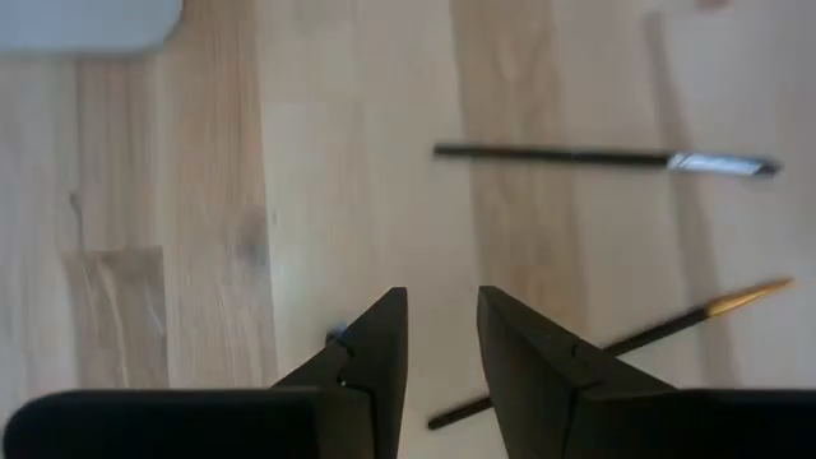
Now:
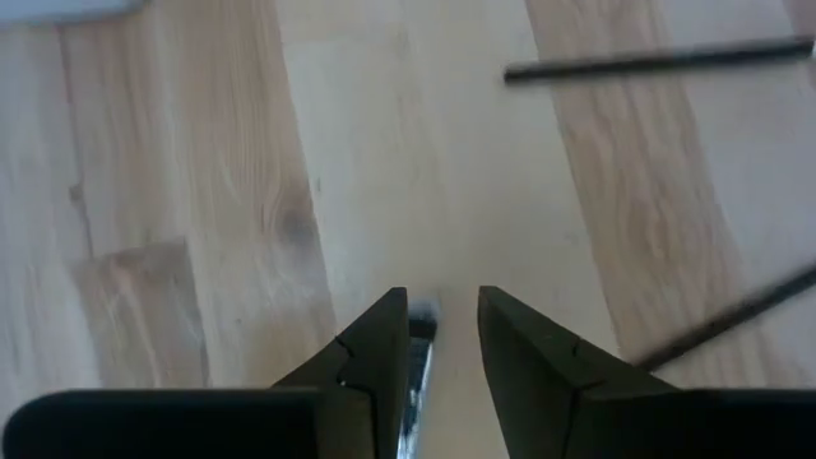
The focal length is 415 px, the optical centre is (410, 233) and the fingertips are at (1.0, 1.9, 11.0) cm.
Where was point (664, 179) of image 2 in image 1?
[548, 246]
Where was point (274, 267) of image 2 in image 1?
[231, 279]
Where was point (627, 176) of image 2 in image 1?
[519, 240]
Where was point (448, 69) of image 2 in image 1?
[390, 139]
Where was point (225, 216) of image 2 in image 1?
[195, 233]
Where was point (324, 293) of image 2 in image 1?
[268, 305]
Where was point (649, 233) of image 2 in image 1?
[529, 291]
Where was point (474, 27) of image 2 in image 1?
[416, 108]
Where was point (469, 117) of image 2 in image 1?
[402, 179]
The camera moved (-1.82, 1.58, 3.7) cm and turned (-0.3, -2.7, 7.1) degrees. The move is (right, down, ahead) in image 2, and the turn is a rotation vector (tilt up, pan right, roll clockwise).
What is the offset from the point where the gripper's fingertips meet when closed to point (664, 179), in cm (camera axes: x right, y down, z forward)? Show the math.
In image 1: (548, 246)
Lens distortion: small
With the camera's turn undone = (548, 246) rotated by (0.3, 2.7, -7.1) degrees = (570, 225)
Disparity in x = 570 - 664 = -94 px
Pixels from centre = 570 - 410 = 160 px
Depth = (focal length · move right - pixels from centre · move ahead) / disparity = (415 · (-1.82) - 160 · 3.7) / (-94) = (-755.3 - 592) / (-94) = -1347.3 / (-94) = 14.3 cm
Right of the camera = (x - centre x) · depth / focal length = (664 - 410) · 14.3 / 415 = 8.8 cm
Down from the camera = (y - centre y) · depth / focal length = (179 - 233) · 14.3 / 415 = -1.9 cm
Offset = (right, down, depth) - fingertips = (8.8, -1.9, 14.3) - (1.0, 1.9, 11.0) = (7.8, -3.8, 3.3) cm
Between the fingers? no
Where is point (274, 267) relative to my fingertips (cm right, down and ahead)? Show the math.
In image 1: (231, 279)
Lens distortion: small
With the camera's turn undone = (231, 279) rotated by (0.3, 2.7, -7.1) degrees = (261, 296)
Disparity in y = 296 - 267 = 29 px
Pixels from centre = 296 - 233 = 63 px
Depth = (focal length · move down - pixels from centre · move ahead) / disparity = (415 · 1.58 - 63 · 3.7) / 29 = (655.7 - 233.1) / 29 = 422.6 / 29 = 14.6 cm
Right of the camera = (x - centre x) · depth / focal length = (274 - 410) · 14.6 / 415 = -4.8 cm
Down from the camera = (y - centre y) · depth / focal length = (267 - 233) · 14.6 / 415 = 1.2 cm
Offset = (right, down, depth) - fingertips = (-4.8, 1.2, 14.6) - (1.0, 1.9, 11.0) = (-5.8, -0.7, 3.6) cm
Between the fingers? no
